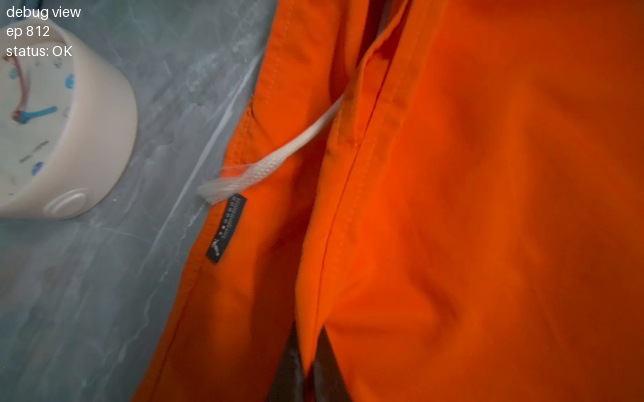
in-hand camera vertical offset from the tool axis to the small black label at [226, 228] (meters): up: 0.016
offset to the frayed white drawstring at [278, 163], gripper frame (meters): left: 0.015, then up: 0.050, then forward: 0.060
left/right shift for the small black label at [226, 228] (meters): left: 0.047
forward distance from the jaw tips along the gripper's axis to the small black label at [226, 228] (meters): 0.051
